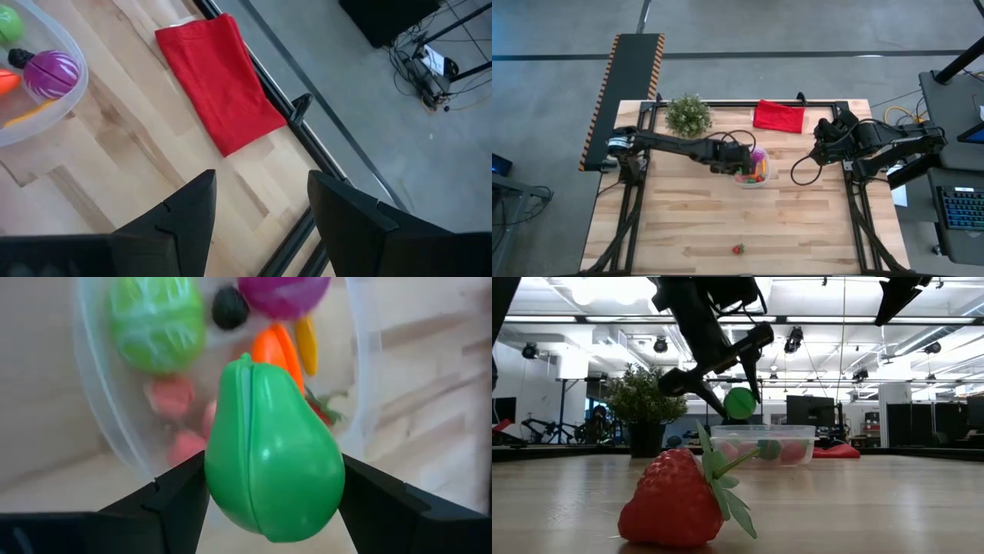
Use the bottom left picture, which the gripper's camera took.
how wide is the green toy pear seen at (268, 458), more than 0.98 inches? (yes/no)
Yes
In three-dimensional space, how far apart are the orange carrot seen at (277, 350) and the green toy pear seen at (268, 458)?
Roughly 4.1 inches
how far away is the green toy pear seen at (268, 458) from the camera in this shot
Roughly 3.0 inches
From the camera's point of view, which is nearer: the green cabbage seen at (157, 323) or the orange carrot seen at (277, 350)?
The green cabbage
